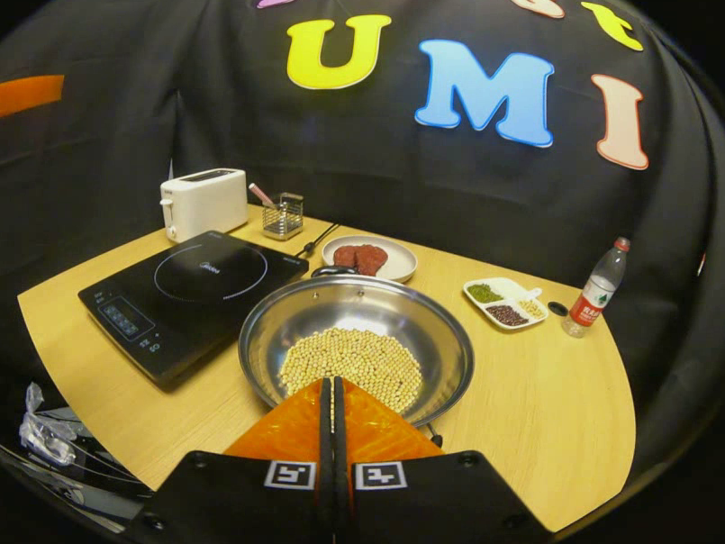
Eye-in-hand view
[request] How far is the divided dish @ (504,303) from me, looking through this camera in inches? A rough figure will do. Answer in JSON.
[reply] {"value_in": 21}
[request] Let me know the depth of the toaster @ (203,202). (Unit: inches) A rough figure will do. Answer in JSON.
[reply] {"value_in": 22}
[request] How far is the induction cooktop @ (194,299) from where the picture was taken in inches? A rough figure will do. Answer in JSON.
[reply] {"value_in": 14}
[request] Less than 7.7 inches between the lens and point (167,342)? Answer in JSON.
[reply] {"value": false}
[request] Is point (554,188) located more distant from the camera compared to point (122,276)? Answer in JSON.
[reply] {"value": true}
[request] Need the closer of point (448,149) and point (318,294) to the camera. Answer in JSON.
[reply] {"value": "point (318,294)"}
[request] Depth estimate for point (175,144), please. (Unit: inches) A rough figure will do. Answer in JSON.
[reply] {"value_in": 33}
